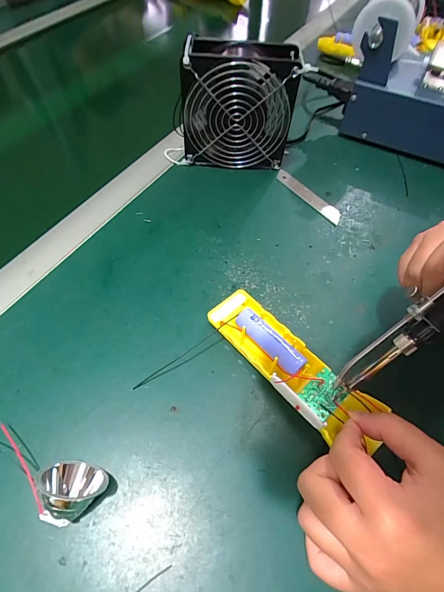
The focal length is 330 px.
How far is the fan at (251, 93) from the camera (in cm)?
37.5
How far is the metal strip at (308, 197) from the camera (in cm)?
39.1
